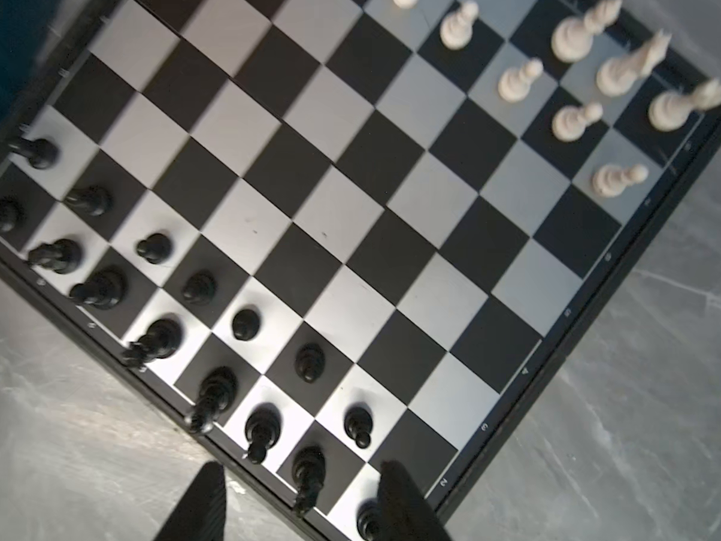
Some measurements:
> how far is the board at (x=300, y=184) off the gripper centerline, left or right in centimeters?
Right 0.2 cm.
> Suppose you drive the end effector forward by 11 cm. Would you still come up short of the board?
Yes.
